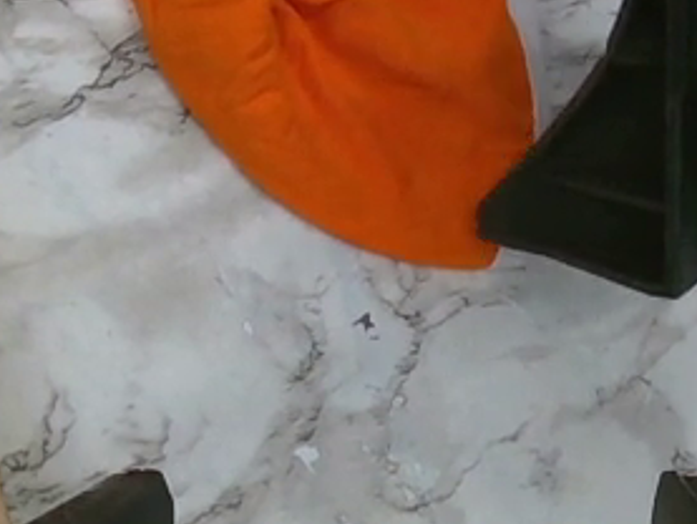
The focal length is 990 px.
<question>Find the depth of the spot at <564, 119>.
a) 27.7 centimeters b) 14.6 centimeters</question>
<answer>a) 27.7 centimeters</answer>
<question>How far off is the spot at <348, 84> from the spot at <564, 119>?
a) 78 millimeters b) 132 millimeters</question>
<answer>a) 78 millimeters</answer>
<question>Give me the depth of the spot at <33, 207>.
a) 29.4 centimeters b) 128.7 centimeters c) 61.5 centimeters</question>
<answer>a) 29.4 centimeters</answer>
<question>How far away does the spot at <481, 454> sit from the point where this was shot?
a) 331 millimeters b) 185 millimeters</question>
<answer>a) 331 millimeters</answer>
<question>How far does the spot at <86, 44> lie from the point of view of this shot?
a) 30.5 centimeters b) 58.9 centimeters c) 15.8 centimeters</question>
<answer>a) 30.5 centimeters</answer>
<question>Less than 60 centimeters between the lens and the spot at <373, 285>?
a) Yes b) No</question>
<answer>a) Yes</answer>
